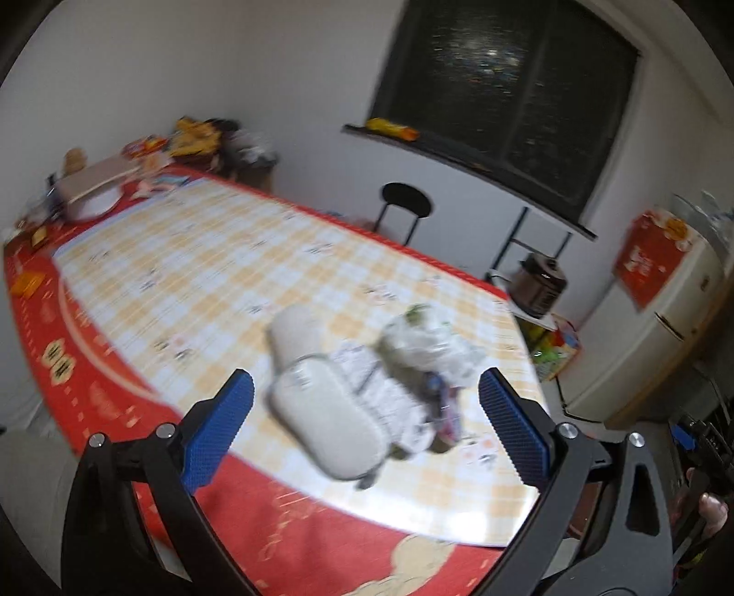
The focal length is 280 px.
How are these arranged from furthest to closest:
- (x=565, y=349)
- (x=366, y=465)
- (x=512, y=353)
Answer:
(x=565, y=349), (x=512, y=353), (x=366, y=465)

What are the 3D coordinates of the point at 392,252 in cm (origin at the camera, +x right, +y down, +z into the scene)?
(6.3, -10.7, 71.6)

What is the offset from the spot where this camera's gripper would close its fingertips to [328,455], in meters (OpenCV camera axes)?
(-0.044, 0.149, 0.150)

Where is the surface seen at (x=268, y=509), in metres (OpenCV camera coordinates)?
(-0.106, 0.232, 0.226)

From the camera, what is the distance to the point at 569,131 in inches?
44.01

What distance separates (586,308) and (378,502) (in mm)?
2011

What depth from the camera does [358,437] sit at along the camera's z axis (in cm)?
27.9

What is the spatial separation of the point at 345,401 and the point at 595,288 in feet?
6.458

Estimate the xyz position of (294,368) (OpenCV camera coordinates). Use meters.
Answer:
(-0.086, 0.088, 0.319)

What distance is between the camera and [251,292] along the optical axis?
0.475 metres

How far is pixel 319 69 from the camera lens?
3.632ft

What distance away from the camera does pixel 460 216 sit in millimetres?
1448

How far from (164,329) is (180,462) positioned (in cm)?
39.7

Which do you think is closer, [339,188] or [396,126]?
[396,126]

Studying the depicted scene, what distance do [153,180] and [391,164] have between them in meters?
1.111

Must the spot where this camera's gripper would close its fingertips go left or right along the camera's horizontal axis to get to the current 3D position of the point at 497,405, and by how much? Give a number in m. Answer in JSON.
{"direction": "right", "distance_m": 0.048}

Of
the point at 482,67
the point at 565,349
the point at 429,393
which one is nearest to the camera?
the point at 429,393

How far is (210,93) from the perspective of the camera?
1.065m

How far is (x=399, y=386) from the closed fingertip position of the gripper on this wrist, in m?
0.261

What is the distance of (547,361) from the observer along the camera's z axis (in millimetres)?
1411

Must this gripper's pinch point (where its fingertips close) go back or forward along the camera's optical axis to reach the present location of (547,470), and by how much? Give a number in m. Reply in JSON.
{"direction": "back", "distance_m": 0.075}

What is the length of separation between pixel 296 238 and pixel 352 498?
55.8cm

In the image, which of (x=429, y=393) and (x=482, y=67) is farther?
(x=482, y=67)

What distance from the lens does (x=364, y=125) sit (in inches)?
49.64

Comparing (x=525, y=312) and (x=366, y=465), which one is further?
(x=525, y=312)

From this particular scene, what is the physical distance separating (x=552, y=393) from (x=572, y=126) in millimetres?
1673

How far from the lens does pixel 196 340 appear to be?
36.4 cm
